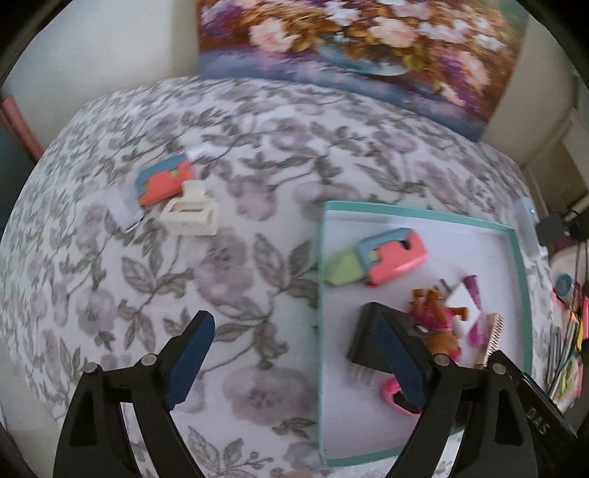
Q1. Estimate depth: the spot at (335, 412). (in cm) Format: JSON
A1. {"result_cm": 15.6}

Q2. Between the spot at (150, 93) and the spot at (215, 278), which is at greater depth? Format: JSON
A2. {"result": "spot at (150, 93)"}

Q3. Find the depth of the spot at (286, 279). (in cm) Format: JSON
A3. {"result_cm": 19.9}

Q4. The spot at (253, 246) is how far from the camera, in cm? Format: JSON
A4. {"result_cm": 20.8}

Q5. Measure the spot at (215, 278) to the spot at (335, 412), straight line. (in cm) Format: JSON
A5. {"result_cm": 16.1}

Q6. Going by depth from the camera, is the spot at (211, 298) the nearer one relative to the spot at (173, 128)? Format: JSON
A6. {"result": true}

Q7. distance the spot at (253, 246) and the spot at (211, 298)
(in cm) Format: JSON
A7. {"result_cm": 6.2}

